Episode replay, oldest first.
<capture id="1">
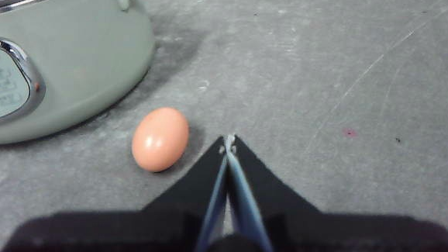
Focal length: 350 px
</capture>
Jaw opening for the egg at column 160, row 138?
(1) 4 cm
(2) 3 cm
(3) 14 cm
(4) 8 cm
1
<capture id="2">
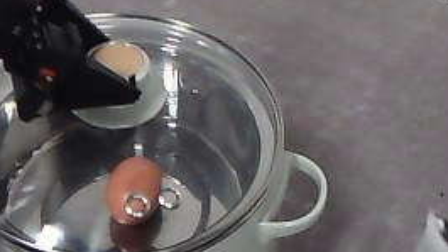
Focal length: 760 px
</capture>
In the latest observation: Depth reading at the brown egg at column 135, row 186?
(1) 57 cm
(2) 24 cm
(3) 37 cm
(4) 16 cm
1
